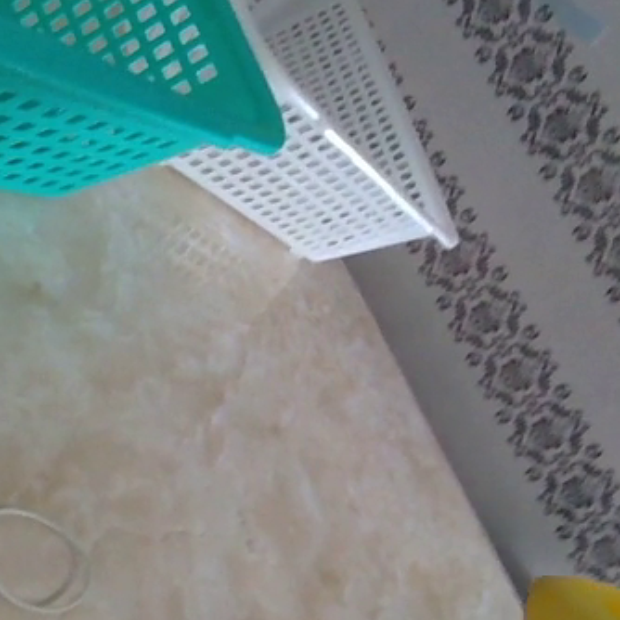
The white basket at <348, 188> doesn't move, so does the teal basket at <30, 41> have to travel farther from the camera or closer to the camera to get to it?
farther
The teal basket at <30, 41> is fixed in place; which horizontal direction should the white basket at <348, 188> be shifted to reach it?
left
